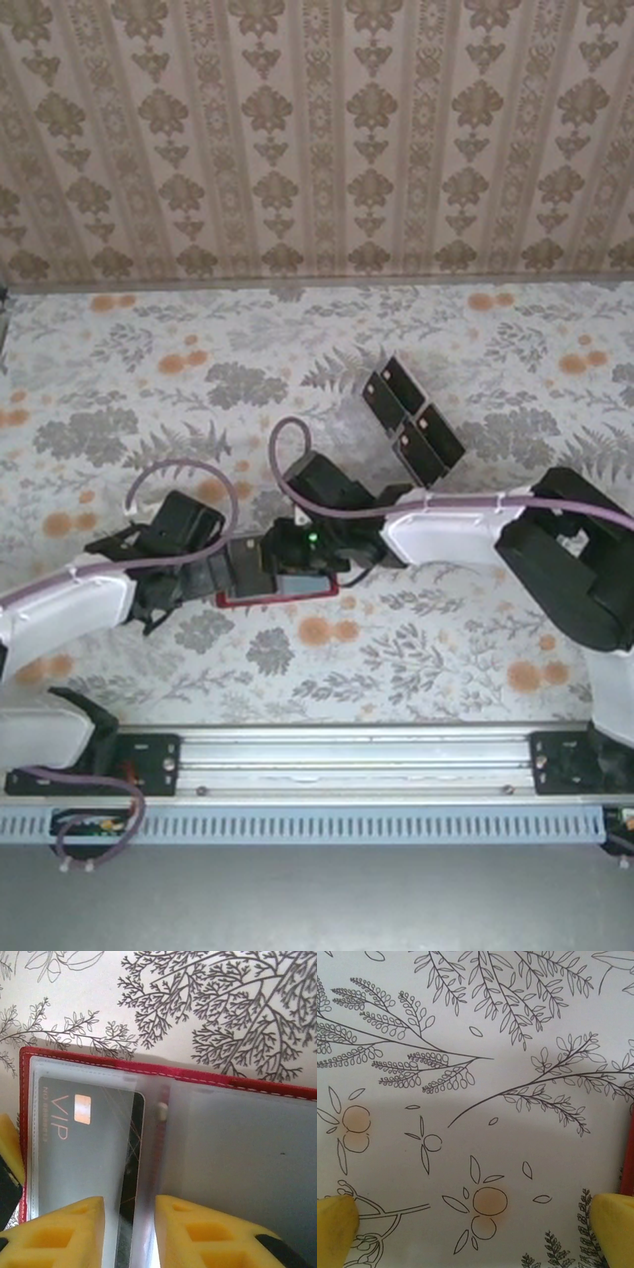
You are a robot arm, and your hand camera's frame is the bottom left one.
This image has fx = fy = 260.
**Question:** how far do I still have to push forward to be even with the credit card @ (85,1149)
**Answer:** Approx. 2.8 centimetres.

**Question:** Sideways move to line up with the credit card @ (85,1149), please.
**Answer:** Left by 1.9 centimetres.

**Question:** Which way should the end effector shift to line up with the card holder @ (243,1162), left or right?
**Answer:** Right.

